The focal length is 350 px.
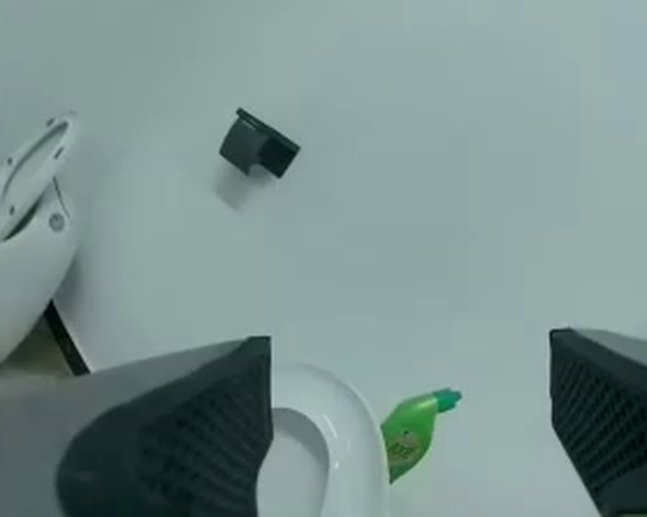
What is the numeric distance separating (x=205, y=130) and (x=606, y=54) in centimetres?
118.9

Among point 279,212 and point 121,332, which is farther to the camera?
point 121,332

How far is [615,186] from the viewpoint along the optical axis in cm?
57.5

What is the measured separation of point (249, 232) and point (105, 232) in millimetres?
639

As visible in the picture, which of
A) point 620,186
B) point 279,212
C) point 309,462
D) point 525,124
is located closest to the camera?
point 309,462

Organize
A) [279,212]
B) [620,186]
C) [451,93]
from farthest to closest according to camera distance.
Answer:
[279,212], [451,93], [620,186]

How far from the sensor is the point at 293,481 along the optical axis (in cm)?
50.0

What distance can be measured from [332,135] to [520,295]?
60.1 centimetres

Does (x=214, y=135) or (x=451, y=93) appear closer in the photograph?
(x=451, y=93)

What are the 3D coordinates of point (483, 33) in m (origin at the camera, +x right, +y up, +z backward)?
(0.403, 0.584, -0.719)

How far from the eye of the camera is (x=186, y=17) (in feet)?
4.017

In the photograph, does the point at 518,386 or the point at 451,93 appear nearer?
the point at 518,386

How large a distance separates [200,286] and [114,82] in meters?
1.044

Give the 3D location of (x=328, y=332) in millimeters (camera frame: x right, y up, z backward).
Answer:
(8, -173, -843)

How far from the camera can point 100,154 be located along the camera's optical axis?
51.43 inches

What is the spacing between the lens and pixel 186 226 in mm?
1056

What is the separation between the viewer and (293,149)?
893mm

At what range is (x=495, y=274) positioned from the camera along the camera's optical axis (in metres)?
0.686

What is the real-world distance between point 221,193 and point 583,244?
93.8 centimetres

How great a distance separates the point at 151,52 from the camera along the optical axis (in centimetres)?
127.8

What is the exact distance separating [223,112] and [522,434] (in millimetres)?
1164

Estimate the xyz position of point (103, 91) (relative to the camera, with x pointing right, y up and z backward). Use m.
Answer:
(-1.009, 0.664, -1.378)

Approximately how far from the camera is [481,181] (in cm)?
70.7
